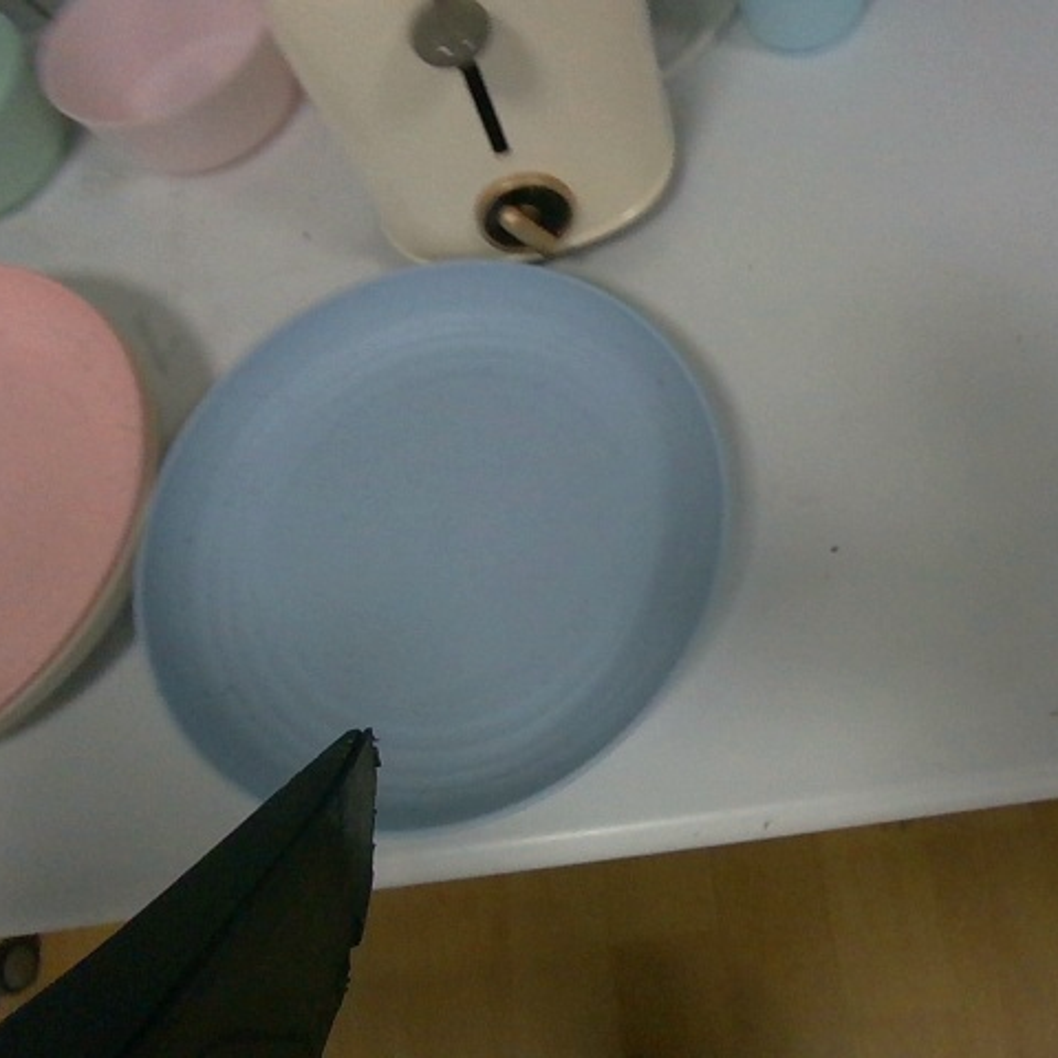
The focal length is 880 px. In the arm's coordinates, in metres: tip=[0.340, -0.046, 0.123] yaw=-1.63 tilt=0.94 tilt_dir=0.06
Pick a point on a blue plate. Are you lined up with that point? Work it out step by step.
Blue plate: pixel (437, 523)
Spot straight below the gripper: (745, 856)
Error right in the picture ≈ -0.113 m
Error up in the picture ≈ 0.122 m
Picture right, in the arm's axes = (cos(yaw), sin(yaw)) = (cos(-1.63), sin(-1.63)) = (-0.059, -0.998)
Picture up, in the arm's axes = (-sin(yaw), cos(yaw)) = (0.998, -0.059)
Move = error right × picture right + error up × picture up = -0.113 × (-0.059, -0.998) + 0.122 × (0.998, -0.059) = (0.128, 0.106) m
Goal = tip + move = (0.340, -0.046) + (0.128, 0.106) = (0.468, 0.060) m
Distance to move = √(0.128² + 0.106²) = 0.166 m
Lined up (within 0.02 m)? 0.166 ≥ 0.02, so no
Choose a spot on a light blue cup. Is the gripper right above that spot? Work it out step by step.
Light blue cup: pixel (810, 34)
Spot straight below the gripper: (745, 856)
Error right in the picture ≈ 0.045 m
Error up in the picture ≈ 0.350 m
Picture right, in the arm's axes = (cos(yaw), sin(yaw)) = (cos(-1.63), sin(-1.63)) = (-0.059, -0.998)
Picture up, in the arm's axes = (-sin(yaw), cos(yaw)) = (0.998, -0.059)
Move = error right × picture right + error up × picture up = 0.045 × (-0.059, -0.998) + 0.350 × (0.998, -0.059) = (0.347, -0.066) m
Goal = tip + move = (0.340, -0.046) + (0.347, -0.066) = (0.687, -0.112) m
Distance to move = √(0.347² + (-0.066)²) = 0.353 m
Lined up (within 0.02 m)? 0.353 ≥ 0.02, so no
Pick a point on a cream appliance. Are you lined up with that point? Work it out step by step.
Cream appliance: pixel (501, 126)
Spot straight below the gripper: (745, 856)
Error right in the picture ≈ -0.071 m
Error up in the picture ≈ 0.232 m
Picture right, in the arm's axes = (cos(yaw), sin(yaw)) = (cos(-1.63), sin(-1.63)) = (-0.059, -0.998)
Picture up, in the arm's axes = (-sin(yaw), cos(yaw)) = (0.998, -0.059)
Move = error right × picture right + error up × picture up = -0.071 × (-0.059, -0.998) + 0.232 × (0.998, -0.059) = (0.236, 0.057) m
Goal = tip + move = (0.340, -0.046) + (0.236, 0.057) = (0.576, 0.011) m
Distance to move = √(0.236² + 0.057²) = 0.243 m
Lined up (within 0.02 m)? 0.243 ≥ 0.02, so no
